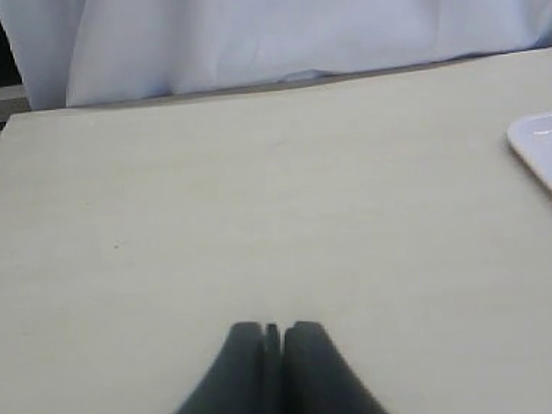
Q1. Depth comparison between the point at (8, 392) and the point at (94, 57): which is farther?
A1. point at (94, 57)

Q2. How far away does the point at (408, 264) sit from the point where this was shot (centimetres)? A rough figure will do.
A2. 43

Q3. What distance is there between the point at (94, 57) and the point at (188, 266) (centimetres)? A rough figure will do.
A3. 28

